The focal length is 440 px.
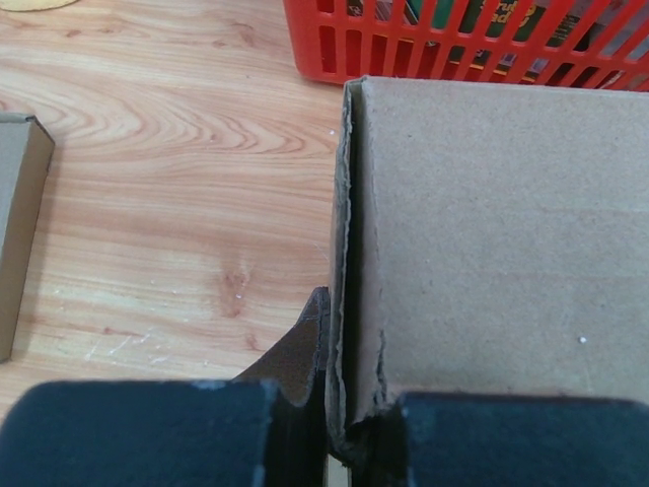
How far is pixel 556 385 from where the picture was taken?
7.0 centimetres

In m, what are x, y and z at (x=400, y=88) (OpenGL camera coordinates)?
(0.017, 0.035, -0.098)

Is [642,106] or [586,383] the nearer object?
[586,383]

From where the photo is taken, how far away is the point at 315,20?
0.756 feet

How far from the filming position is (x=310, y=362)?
8.6cm

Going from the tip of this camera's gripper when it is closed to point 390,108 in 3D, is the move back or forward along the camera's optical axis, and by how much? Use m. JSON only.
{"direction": "back", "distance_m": 0.054}

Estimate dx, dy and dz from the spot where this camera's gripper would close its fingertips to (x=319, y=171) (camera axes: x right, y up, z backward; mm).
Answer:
(-8, 63, -124)

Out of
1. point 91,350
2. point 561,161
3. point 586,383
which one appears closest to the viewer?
point 586,383

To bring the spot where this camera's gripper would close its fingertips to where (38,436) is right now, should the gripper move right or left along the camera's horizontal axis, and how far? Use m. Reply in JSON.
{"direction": "left", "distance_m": 0.026}

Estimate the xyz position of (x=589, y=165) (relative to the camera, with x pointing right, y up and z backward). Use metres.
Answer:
(0.057, 0.017, -0.090)

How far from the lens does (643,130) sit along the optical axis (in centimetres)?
9.6

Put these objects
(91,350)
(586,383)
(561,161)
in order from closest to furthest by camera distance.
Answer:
(586,383)
(561,161)
(91,350)

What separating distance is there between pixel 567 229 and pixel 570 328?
0.020 metres

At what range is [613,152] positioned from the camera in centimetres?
9.2

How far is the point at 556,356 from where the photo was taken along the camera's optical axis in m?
0.072

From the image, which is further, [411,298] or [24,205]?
[24,205]

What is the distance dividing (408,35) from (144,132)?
168 millimetres

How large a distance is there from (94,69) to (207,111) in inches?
3.17

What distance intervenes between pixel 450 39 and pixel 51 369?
0.882ft

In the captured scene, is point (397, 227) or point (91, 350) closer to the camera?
point (397, 227)

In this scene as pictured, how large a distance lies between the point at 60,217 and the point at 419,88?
0.769 feet

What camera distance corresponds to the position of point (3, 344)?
0.725ft

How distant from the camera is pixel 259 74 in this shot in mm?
296

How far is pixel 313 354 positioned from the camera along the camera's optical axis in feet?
0.296

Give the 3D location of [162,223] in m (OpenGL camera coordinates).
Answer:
(-0.093, 0.011, -0.257)

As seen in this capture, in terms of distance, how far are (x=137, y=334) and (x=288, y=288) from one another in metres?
0.083

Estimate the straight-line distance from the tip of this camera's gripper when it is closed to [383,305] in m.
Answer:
0.074
